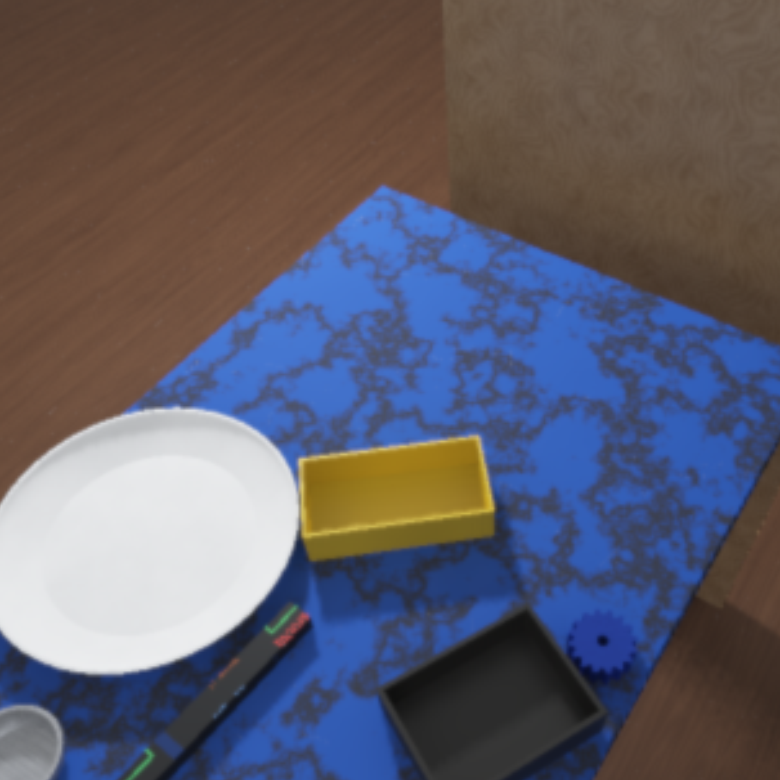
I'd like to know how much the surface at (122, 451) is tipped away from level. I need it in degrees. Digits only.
21
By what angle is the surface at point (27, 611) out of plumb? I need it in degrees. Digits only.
65
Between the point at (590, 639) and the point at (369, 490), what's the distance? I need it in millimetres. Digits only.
233
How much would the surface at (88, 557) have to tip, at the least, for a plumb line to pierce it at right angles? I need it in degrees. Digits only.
0
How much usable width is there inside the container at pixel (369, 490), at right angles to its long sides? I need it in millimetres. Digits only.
73
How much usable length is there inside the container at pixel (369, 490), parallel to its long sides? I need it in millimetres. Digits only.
148
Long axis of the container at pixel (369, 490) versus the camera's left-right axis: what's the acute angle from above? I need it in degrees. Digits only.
5
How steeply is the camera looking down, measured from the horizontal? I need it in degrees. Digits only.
48
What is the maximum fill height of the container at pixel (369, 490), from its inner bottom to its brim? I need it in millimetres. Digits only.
35
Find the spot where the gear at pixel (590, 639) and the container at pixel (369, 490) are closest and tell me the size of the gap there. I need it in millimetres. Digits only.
106
